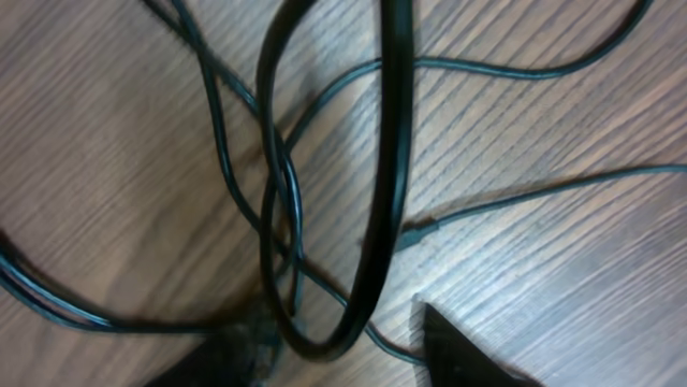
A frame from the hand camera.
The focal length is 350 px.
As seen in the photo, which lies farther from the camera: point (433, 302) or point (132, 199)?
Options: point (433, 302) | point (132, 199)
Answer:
point (433, 302)
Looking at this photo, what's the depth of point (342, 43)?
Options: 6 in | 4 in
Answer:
6 in
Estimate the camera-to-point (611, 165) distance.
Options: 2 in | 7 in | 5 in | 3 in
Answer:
7 in
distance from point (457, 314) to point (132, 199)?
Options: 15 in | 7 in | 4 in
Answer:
7 in
